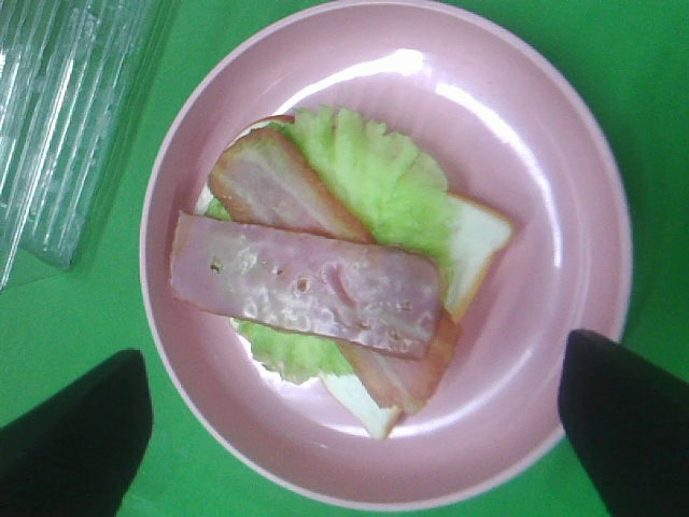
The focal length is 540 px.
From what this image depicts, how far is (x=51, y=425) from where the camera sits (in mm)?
86

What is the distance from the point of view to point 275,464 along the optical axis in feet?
0.806

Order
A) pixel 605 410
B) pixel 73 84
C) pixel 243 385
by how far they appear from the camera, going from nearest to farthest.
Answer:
pixel 605 410 → pixel 243 385 → pixel 73 84

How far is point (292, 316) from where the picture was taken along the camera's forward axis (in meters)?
0.230

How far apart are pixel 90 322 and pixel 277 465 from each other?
14.0 cm

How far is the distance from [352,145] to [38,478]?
170 millimetres

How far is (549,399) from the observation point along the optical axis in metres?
0.214

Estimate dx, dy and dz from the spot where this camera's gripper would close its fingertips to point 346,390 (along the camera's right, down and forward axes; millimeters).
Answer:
(0, 34, 114)

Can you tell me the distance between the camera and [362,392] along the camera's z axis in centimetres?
23.2

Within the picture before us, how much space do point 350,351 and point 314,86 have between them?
0.121m

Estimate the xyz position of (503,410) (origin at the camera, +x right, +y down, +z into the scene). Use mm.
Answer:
(66, 72, 227)

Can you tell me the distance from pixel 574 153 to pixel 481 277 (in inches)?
2.30

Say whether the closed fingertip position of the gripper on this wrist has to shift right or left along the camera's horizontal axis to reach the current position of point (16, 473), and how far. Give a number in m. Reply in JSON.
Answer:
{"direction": "left", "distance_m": 0.046}

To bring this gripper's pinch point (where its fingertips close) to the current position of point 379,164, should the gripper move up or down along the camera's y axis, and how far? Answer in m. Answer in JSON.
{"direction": "up", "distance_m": 0.062}

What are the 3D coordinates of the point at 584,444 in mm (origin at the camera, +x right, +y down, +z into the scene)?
(49, 42, 111)

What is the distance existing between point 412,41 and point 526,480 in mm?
196

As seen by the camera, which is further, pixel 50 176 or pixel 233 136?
pixel 50 176

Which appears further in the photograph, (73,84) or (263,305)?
(73,84)

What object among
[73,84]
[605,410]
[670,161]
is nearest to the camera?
[605,410]

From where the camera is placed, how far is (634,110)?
214 millimetres

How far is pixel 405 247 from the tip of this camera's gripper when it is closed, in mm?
108

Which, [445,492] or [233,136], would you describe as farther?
[233,136]

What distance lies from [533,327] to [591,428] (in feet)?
0.404

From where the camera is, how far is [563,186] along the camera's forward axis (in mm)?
214

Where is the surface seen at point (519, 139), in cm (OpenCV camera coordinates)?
(7.2, -4.1, 22.2)

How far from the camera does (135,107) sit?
28.9 cm

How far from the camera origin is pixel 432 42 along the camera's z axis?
0.729 ft
